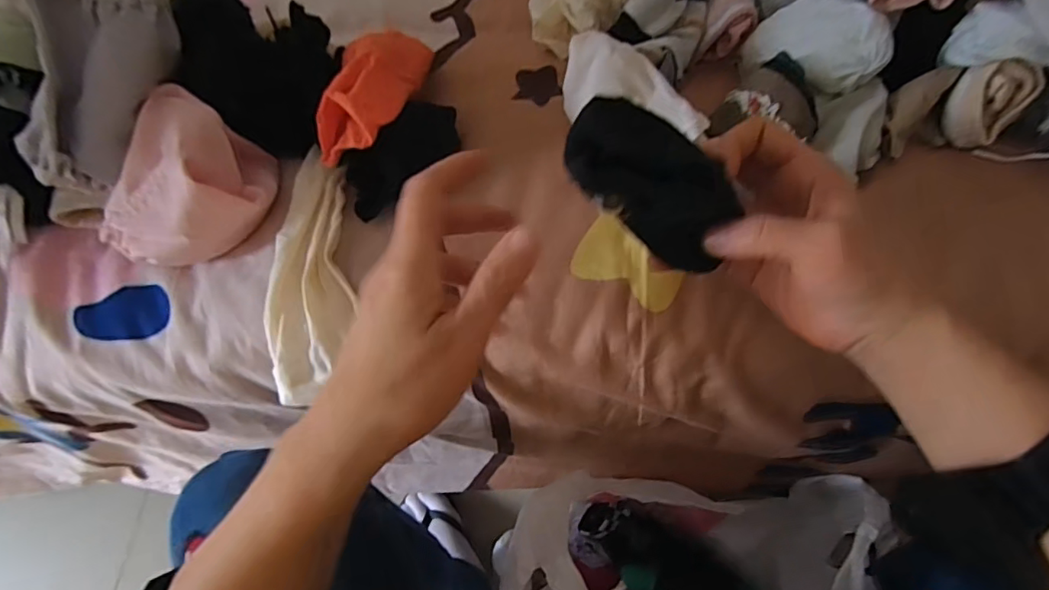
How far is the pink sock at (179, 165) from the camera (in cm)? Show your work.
Opposite edges: (219, 116), (125, 257)
True size ≈ 11.2 cm
Size in the image = √((219 - 125)² + (257 - 116)²) = 169 px
Focal length ≈ 540 px
Depth = focal length × true size / size in the image = 540 × 11.2 / 169 = 35.8 cm
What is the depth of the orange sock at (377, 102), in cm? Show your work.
Opposite edges: (422, 42), (322, 162)
True size ≈ 10.4 cm
Size in the image = √((422 - 322)² + (162 - 42)²) = 156 px
Depth = focal length × true size / size in the image = 540 × 10.4 / 156 = 36.0 cm
